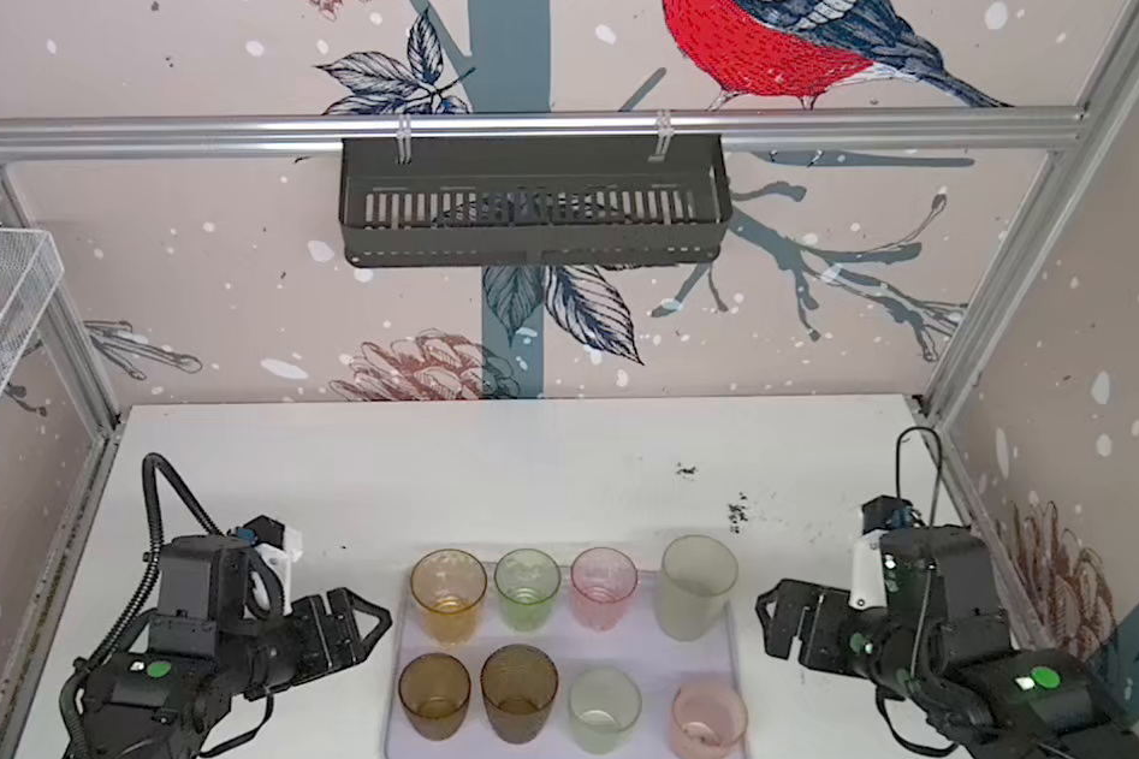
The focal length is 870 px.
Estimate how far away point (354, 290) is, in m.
1.12
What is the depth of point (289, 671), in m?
0.71
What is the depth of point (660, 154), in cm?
93.9
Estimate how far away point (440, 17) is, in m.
0.89
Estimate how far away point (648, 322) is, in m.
1.18
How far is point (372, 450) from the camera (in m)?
1.24
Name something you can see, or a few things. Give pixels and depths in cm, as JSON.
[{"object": "pale green frosted glass", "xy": [698, 573], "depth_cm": 93.1}, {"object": "green clear glass", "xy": [527, 581], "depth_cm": 100.2}, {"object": "yellow clear glass", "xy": [446, 585], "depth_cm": 95.3}, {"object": "pink clear glass", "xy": [604, 586], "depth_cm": 102.1}]
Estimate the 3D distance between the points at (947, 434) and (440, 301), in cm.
74.3
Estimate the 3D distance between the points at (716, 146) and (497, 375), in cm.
44.2
